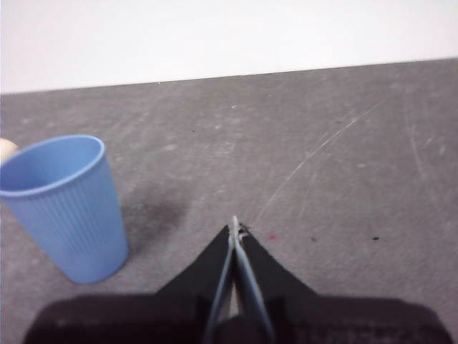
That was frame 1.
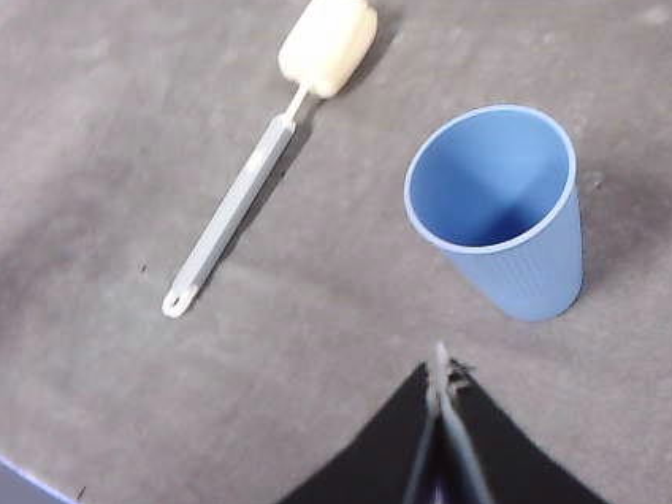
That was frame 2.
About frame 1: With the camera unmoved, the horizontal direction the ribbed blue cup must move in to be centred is right.
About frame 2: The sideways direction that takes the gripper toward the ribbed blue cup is right.
